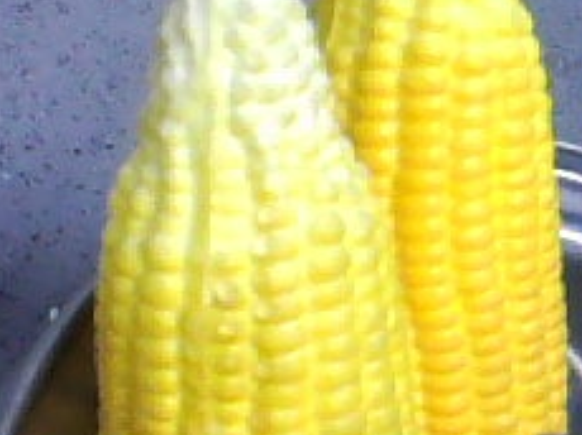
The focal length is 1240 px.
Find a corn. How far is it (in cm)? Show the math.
Pixel: (254, 345)
Edge pixels: (97, 330), (406, 317)
Size in pixels = √((406 - 97)² + (330 - 317)²) = 309 px
Physical size ≈ 4.1 cm
Depth = focal length · physical size / size in pixels = 1240 · 4.1 / 309 = 16.5 cm
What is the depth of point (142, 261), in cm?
15.7
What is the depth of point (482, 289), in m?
0.190
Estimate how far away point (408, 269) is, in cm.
18.8
